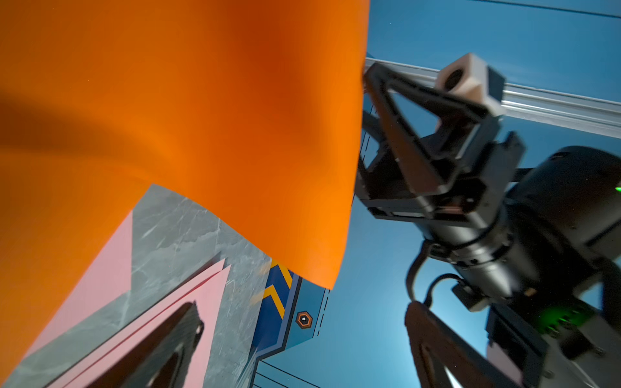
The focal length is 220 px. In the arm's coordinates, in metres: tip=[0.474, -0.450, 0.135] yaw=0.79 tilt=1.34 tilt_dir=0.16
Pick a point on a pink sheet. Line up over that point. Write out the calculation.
Pink sheet: pixel (104, 283)
Where the gripper would land: (93, 240)
Gap right in the image ≈ -0.018 m (measured in the arm's xy plane; from this camera angle, the point appears right of the landing spot)
Gap up in the image ≈ -0.022 m
Image right, in the arm's axes = (cos(yaw), sin(yaw)) = (cos(0.79), sin(0.79)) = (0.704, 0.710)
Image up, in the arm's axes = (-sin(yaw), cos(yaw)) = (-0.710, 0.704)
Move = gap right · image right + gap up · image up = -0.018 · (0.704, 0.710) + (-0.022) · (-0.710, 0.704) = (0.003, -0.028) m
Target = tip + move = (0.474, -0.450) + (0.003, -0.028) = (0.477, -0.478) m
Distance to move = √(0.003² + (-0.028)²) = 0.028 m
Lined up already (within 0.02 m)? 0.028 ≥ 0.02, so no
